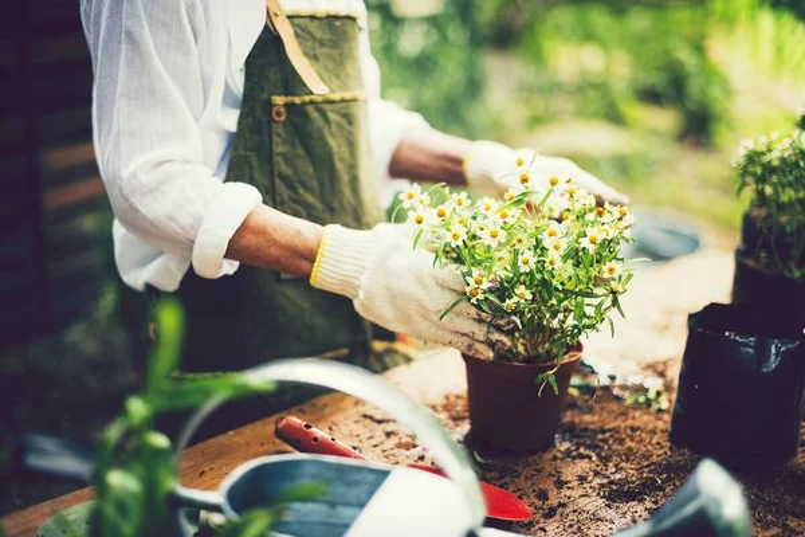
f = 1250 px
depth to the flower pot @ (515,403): 1.2 meters
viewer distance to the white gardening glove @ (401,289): 1.2 meters
